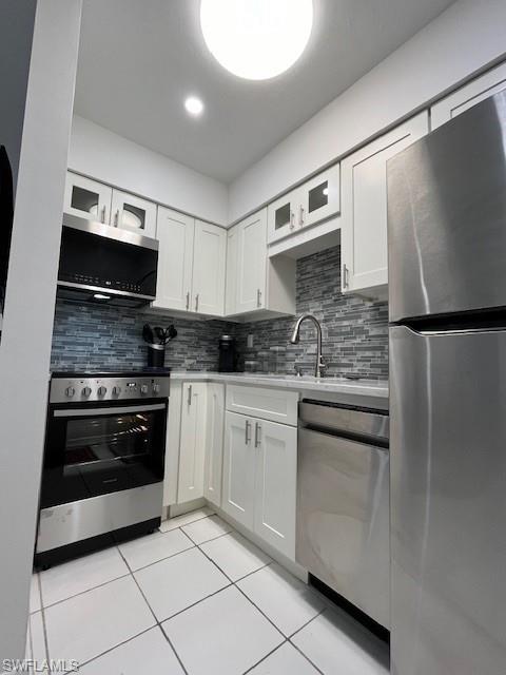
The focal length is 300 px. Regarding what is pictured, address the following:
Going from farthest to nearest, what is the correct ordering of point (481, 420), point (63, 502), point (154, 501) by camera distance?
1. point (154, 501)
2. point (63, 502)
3. point (481, 420)

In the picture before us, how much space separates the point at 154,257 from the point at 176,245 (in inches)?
10.3

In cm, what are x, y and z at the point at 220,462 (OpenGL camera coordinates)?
(-20, -77, -185)

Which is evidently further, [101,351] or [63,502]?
[101,351]

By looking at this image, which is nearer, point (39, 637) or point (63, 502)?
point (39, 637)

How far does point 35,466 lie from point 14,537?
0.40 ft

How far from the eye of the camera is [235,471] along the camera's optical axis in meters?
1.72

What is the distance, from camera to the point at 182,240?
7.48 feet

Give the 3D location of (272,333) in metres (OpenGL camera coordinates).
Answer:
(0.16, 0.03, -2.44)

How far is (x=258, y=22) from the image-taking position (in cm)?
118

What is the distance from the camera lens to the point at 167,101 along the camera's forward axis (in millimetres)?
1726

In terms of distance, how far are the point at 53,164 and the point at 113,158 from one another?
1680 millimetres

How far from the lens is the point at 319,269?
213 centimetres

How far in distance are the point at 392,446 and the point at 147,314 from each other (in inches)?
78.0

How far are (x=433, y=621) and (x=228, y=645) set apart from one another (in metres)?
0.72

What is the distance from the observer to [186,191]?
7.51 ft

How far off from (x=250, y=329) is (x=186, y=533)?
1572mm

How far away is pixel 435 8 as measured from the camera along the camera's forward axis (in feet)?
4.05

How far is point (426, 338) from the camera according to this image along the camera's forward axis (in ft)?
2.64

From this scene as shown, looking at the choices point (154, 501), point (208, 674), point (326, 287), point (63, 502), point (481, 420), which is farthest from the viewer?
point (326, 287)

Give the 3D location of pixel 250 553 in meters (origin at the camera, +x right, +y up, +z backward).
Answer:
(-0.01, -1.13, -1.57)

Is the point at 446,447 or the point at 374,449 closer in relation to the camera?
the point at 446,447

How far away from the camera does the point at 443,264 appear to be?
78 cm
